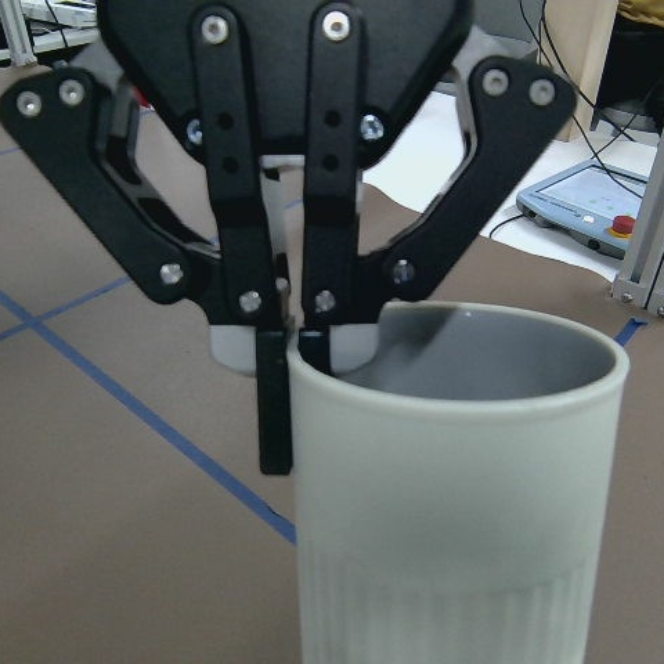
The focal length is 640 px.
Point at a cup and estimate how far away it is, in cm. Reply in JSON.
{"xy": [451, 459], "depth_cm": 13.5}
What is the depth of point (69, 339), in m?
0.54
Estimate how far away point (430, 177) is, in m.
1.08
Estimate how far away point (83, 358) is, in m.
0.52
